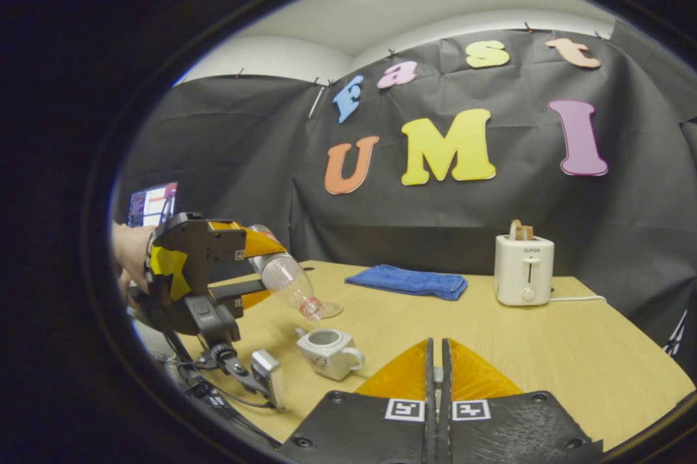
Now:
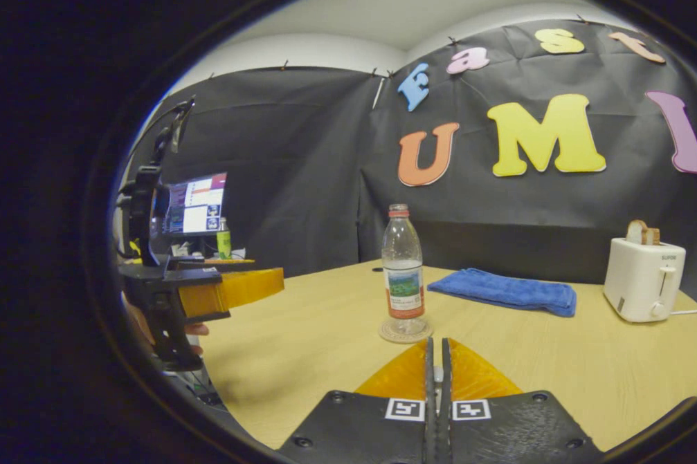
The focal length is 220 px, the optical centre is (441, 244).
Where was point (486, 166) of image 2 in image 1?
[396, 176]
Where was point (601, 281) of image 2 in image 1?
[492, 272]
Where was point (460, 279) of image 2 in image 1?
[371, 273]
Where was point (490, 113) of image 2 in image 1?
[404, 128]
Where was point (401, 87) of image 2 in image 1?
[336, 98]
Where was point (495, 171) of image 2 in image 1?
[403, 181]
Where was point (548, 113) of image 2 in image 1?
[452, 127]
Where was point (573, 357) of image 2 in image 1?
[444, 328]
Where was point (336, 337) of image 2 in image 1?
[276, 319]
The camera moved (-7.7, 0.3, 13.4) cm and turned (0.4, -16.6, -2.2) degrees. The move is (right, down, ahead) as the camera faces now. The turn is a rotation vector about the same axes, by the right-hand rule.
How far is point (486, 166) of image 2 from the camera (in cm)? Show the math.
In image 1: (396, 176)
Lens distortion: too large to triangulate
Estimated depth ≈ 66.0 cm
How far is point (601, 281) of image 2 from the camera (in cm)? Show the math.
In image 1: (492, 272)
Lens distortion: too large to triangulate
Estimated depth ≈ 47.5 cm
